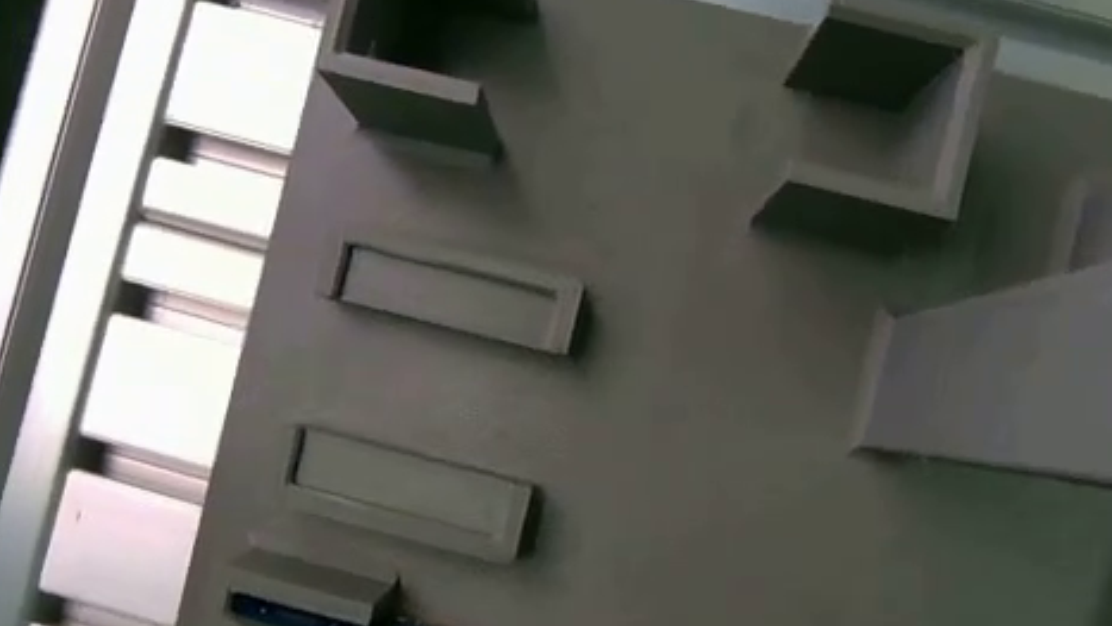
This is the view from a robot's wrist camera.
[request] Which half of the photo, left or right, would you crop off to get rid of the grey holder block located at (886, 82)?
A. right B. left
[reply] A. right
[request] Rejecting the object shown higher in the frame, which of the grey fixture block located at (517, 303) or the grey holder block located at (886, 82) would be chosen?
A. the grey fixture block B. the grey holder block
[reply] A. the grey fixture block
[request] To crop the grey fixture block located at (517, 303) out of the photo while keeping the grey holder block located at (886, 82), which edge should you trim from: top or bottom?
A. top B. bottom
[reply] B. bottom
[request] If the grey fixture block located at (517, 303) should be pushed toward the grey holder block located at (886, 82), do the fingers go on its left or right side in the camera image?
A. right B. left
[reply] B. left
